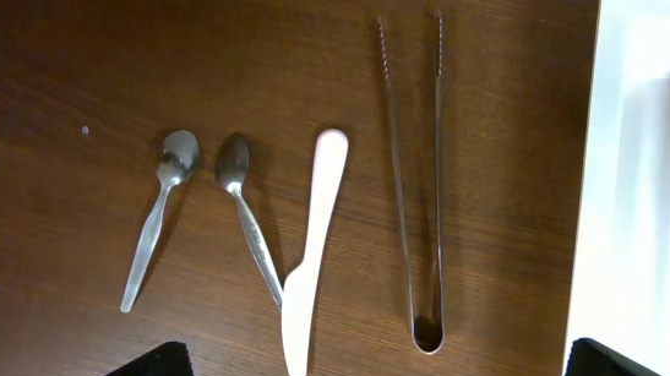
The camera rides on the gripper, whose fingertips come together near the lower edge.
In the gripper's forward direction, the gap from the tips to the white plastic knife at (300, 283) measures 159 mm.
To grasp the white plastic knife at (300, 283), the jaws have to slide left.
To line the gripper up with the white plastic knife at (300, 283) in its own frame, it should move 56 mm left and 88 mm down.
